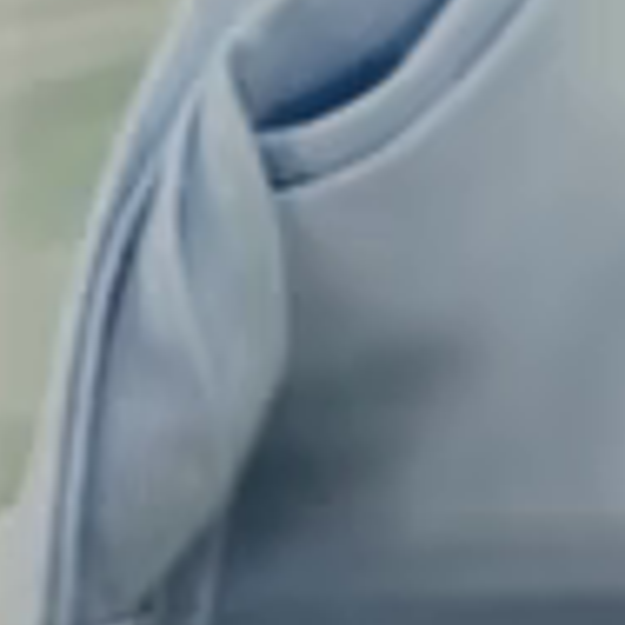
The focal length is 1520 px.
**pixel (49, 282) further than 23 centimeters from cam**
yes

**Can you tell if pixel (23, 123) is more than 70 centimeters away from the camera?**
no

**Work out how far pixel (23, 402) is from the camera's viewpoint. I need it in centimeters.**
32.3 centimeters

